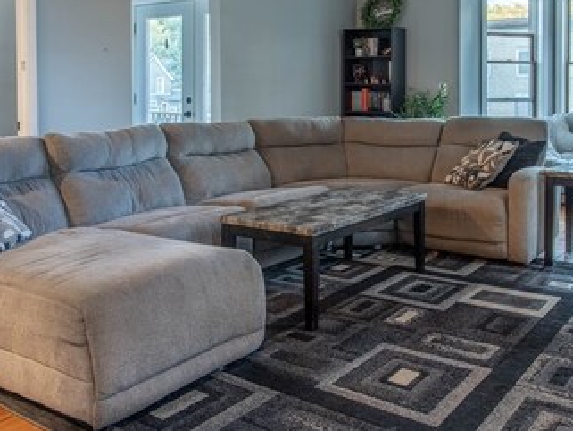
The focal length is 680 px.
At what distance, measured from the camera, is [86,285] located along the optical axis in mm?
2246

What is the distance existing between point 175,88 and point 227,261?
14.7 ft

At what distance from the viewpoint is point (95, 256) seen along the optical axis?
2.60 m

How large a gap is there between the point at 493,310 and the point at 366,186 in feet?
5.13

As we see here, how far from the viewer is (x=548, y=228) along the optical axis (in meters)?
4.21

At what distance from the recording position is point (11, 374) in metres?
2.45

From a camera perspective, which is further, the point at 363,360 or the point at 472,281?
the point at 472,281

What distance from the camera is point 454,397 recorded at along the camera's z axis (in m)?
2.39

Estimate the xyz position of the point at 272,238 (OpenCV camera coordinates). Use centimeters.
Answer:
(-6, 11, 316)

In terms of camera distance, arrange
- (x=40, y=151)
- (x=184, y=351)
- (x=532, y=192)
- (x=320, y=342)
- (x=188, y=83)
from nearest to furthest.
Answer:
(x=184, y=351) → (x=320, y=342) → (x=40, y=151) → (x=532, y=192) → (x=188, y=83)

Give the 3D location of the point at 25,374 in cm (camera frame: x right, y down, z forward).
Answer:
(-88, 54, 239)

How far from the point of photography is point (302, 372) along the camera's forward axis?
264cm

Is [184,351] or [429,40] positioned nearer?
[184,351]

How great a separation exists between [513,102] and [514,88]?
157mm

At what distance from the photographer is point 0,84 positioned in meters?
4.81

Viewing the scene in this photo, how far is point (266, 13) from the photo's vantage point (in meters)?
6.32

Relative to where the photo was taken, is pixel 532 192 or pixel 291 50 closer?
pixel 532 192

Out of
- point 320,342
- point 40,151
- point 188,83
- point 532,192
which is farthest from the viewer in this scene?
point 188,83

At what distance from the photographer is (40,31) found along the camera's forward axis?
4477 millimetres

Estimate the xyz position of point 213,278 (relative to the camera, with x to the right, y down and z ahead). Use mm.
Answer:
(-265, 228, 2519)

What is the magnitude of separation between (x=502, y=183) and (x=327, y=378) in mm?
2377

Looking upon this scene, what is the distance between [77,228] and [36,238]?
34cm

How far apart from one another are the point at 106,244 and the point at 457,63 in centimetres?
499
